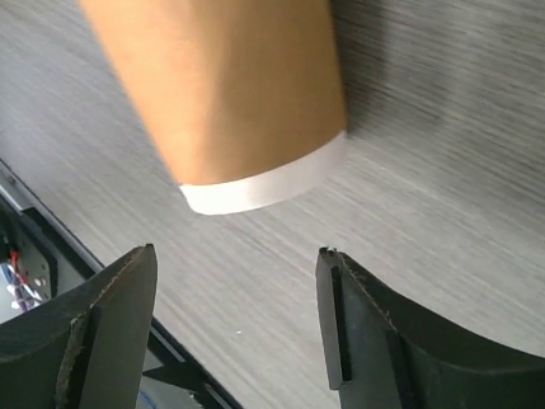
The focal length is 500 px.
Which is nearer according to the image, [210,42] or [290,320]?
[210,42]

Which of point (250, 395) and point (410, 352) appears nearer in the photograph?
point (410, 352)

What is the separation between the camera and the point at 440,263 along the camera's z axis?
7.31 inches

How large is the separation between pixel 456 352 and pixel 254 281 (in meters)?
0.193

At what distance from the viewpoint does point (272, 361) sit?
0.908ft

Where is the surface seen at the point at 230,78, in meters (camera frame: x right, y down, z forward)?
(-0.012, -0.036, 0.141)

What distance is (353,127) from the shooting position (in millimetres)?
191

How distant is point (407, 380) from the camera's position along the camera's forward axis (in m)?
0.075

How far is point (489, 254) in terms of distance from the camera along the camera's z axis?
0.563ft

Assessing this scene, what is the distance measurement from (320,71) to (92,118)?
0.216m

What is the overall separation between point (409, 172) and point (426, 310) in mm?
91

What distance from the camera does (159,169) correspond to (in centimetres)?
29.0

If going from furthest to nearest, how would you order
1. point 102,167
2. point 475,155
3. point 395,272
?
point 102,167, point 395,272, point 475,155

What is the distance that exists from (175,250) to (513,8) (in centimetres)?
22.5

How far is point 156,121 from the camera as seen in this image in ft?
0.513

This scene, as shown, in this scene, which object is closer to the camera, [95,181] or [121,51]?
[121,51]

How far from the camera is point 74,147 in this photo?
35.6 cm

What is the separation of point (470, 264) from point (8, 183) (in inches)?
18.03

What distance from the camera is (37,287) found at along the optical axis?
49.3cm

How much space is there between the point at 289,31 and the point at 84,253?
1.108ft

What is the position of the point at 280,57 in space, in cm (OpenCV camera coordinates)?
(0.2, -4.2, 14.4)

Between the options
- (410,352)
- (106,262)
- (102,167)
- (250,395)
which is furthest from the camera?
(106,262)

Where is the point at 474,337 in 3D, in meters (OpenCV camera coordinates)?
(0.034, 0.022, 0.086)
